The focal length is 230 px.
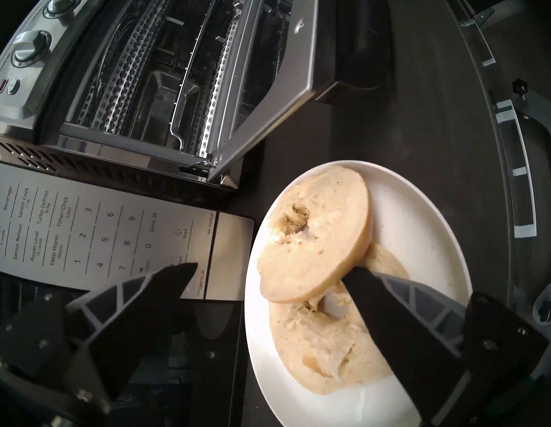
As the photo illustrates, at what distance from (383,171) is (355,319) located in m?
0.080

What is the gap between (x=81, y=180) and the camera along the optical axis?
0.523 ft

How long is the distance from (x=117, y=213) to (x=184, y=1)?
0.415 m

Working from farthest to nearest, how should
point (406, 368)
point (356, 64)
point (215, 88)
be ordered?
point (215, 88)
point (356, 64)
point (406, 368)

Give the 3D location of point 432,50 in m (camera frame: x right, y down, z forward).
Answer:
(0.099, -0.101, 0.117)

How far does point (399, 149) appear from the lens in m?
0.130

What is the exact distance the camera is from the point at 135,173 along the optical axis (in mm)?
221

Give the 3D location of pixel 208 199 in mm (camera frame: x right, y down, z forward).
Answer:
(-85, -18, 283)

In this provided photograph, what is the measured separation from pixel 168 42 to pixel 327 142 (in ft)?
1.604

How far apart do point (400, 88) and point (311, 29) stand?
3.10 inches

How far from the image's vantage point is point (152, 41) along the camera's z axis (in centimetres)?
39.2

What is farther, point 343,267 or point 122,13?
point 122,13

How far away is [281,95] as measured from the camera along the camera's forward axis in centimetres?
10.5

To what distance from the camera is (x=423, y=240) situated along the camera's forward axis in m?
0.101

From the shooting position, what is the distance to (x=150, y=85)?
483 millimetres

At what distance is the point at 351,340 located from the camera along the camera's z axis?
0.112m

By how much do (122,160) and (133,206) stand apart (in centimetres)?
6.3

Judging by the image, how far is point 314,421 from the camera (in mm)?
123

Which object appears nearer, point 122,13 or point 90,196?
point 90,196

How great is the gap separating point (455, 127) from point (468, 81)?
0.028 meters

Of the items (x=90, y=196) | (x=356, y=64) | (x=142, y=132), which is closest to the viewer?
(x=356, y=64)

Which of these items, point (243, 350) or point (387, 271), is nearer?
point (387, 271)

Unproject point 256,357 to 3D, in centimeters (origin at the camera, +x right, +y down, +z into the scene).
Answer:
(-1.5, 11.9, 17.7)
